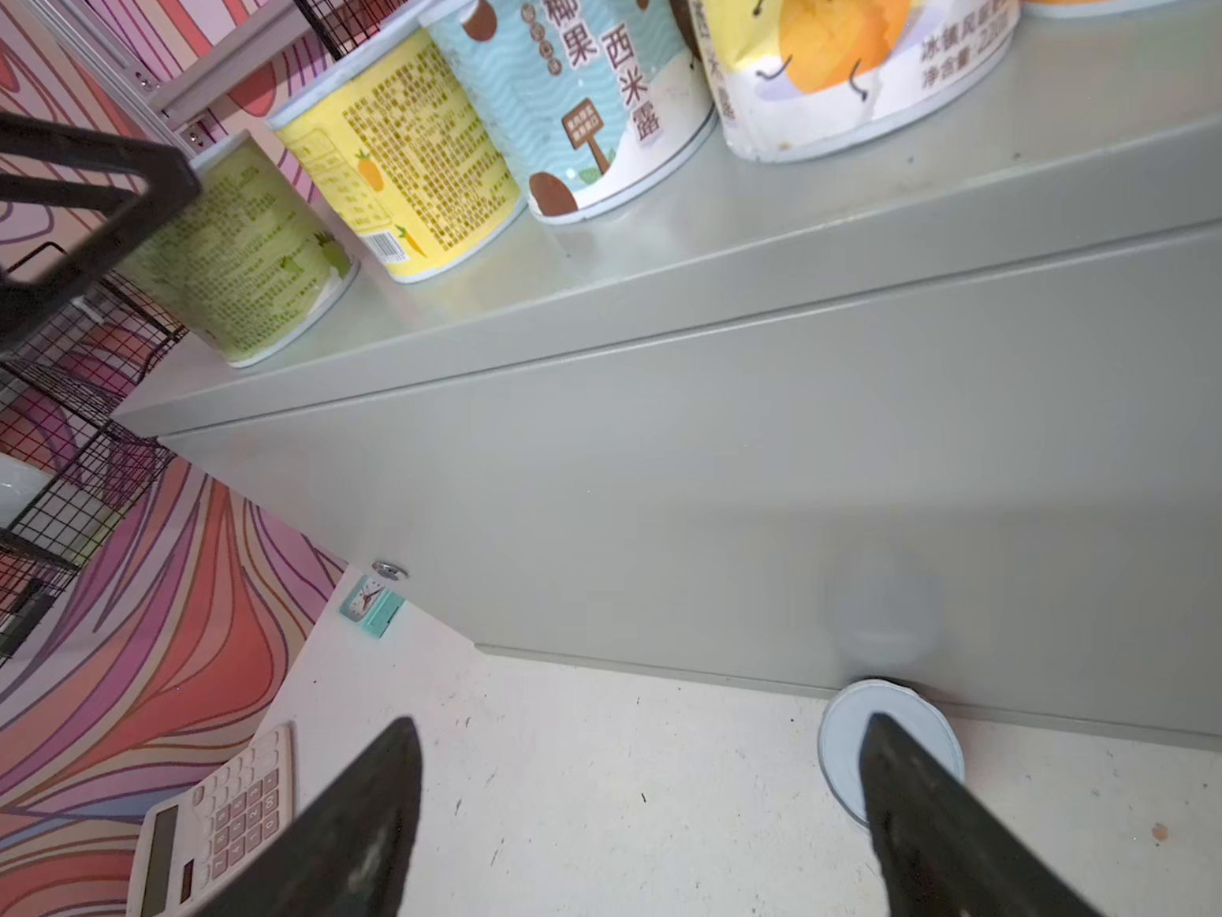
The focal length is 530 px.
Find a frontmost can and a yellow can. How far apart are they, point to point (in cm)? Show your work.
Frontmost can: pixel (564, 51), depth ~ 14.3 cm
Yellow can: pixel (386, 136), depth ~ 17.3 cm
Difference in the image plane ~ 6.2 cm
Depth difference = 17.3 - 14.3 = 3.0 cm
Distance = sqrt(difference in the image plane**2 + depth difference**2) = sqrt(6.2**2 + 3.0**2) = 6.9 cm
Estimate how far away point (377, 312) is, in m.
0.20
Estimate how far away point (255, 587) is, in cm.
68.4
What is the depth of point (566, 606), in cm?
36.8
